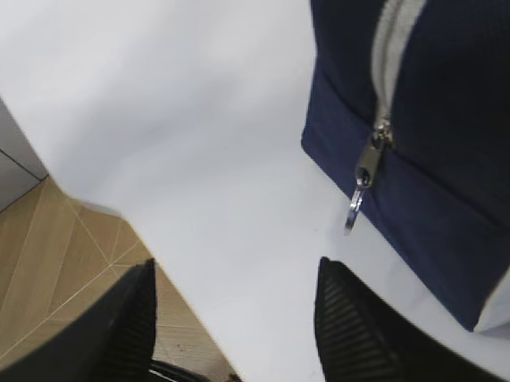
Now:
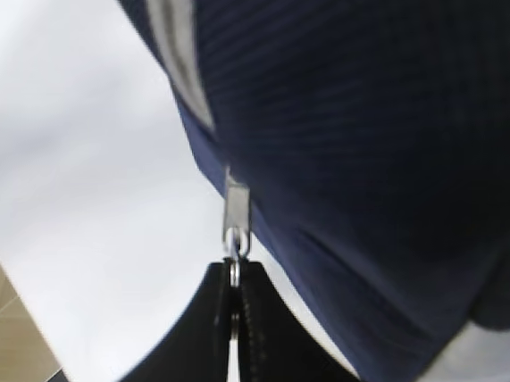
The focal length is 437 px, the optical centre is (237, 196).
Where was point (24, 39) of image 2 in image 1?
[137, 51]
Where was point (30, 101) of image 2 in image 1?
[146, 100]
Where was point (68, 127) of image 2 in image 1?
[179, 120]
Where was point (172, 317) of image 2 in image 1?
[279, 264]
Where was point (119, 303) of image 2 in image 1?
[233, 254]
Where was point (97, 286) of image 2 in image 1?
[214, 241]
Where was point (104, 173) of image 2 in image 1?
[214, 155]
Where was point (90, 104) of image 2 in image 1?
[197, 102]
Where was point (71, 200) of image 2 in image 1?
[187, 176]
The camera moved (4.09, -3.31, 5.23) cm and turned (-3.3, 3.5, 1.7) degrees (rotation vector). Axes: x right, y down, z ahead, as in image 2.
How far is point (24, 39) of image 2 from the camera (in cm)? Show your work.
Same point in image 1: (137, 51)
Lens distortion: small
Corrected for the turn = (137, 51) rotated by (3.3, -3.5, -1.7) degrees = (101, 23)
Shift in x = 101 − 24 = 77 px
Pixels from centre = 101 − 237 = -136 px
Depth = (focal length × move right − pixels from centre × move ahead) ÷ shift = (437 × 4.09 − (-136) × 5.23) ÷ 77 = (1787.33 − (-711.28)) ÷ 77 = 2498.61 ÷ 77 = 32.4 cm
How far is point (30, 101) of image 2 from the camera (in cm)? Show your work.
Same point in image 1: (146, 100)
Lens distortion: small
Corrected for the turn = (146, 100) rotated by (3.3, -3.5, -1.7) degrees = (113, 75)
Shift in x = 113 − 30 = 83 px
Pixels from centre = 113 − 237 = -124 px
Depth = (focal length × move right − pixels from centre × move ahead) ÷ shift = (437 × 4.09 − (-124) × 5.23) ÷ 83 = (1787.33 − (-648.52)) ÷ 83 = 2435.85 ÷ 83 = 29.3 cm
